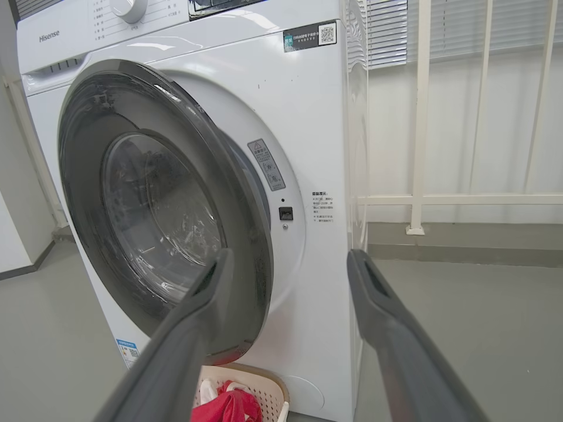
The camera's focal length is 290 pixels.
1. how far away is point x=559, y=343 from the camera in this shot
Roughly 67.6 cm
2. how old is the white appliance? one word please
unknown
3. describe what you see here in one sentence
a gripper's two fingers are in front of a white hisense washing machine with its round door ajar, with a basket holding red and white cloth on the floor below and a white railing behind.
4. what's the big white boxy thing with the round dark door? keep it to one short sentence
it's a front-loading washing machine.
